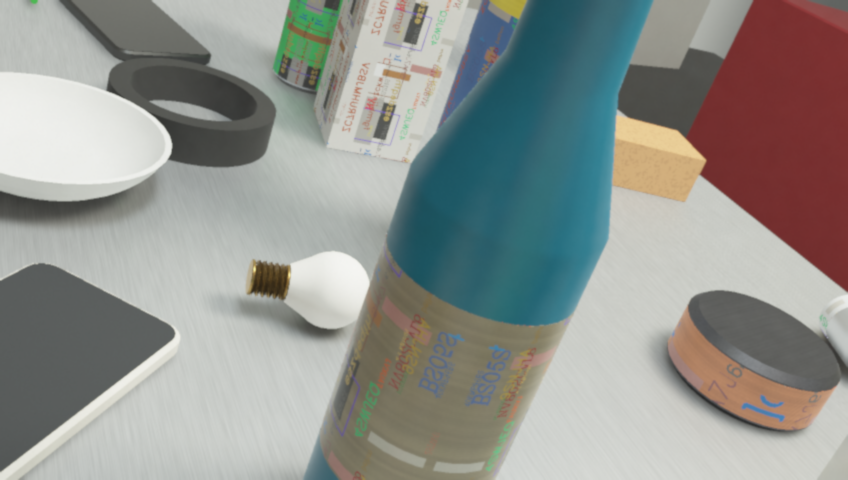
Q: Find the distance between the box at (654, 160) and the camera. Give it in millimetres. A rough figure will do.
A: 706
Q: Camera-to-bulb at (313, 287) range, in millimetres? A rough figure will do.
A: 402
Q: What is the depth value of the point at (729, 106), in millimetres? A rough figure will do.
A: 1913
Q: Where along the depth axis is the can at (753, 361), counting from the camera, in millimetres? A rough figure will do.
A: 453
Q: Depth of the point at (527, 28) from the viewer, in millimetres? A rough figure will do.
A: 231
